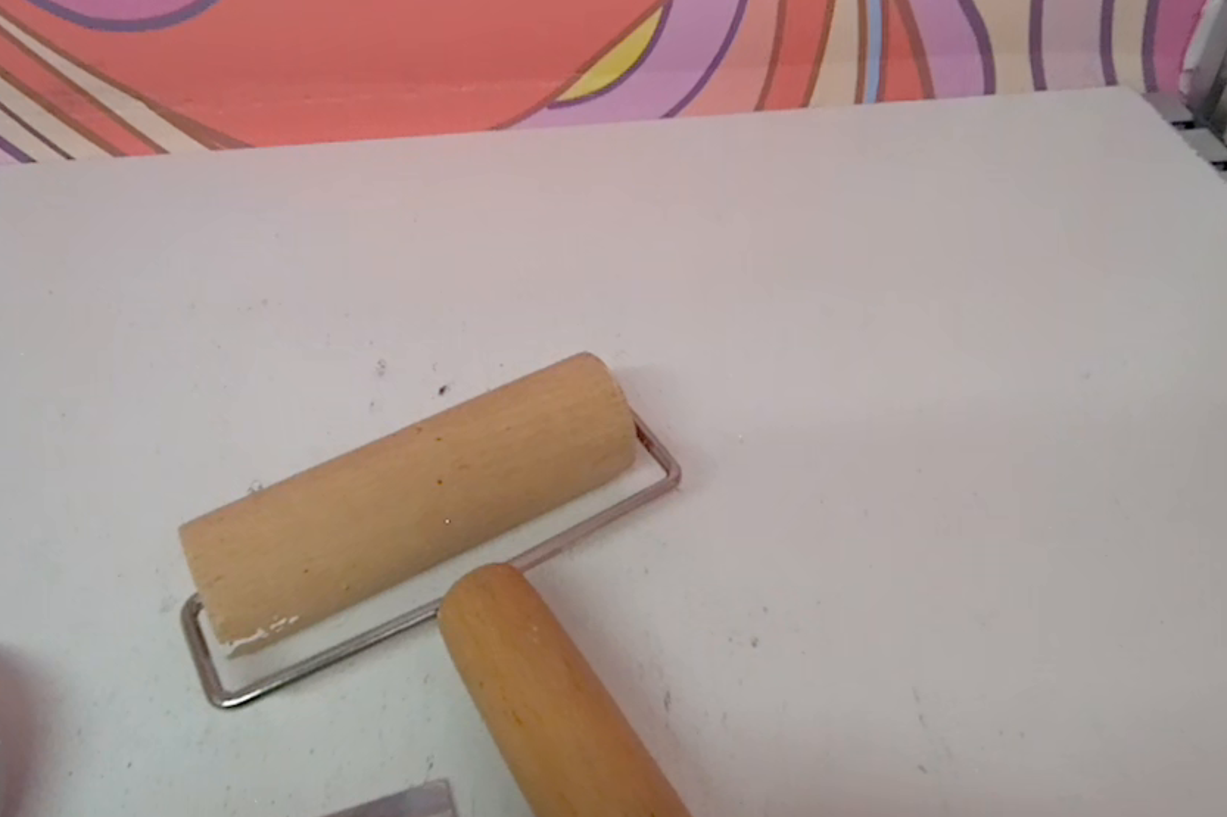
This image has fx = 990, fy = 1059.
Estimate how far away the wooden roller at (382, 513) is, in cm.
22.8
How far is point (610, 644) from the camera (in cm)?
22.6
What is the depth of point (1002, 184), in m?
0.36
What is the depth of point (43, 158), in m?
0.43
